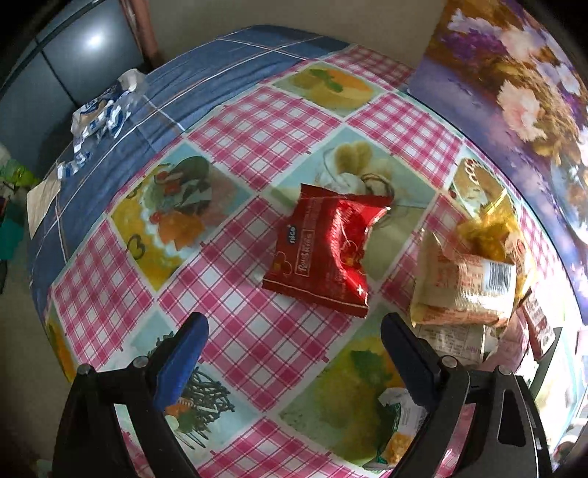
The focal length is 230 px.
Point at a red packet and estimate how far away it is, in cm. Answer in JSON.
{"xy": [321, 243], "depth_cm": 12.9}
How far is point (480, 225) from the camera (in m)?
0.146
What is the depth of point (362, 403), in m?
0.132
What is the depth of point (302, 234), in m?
0.136
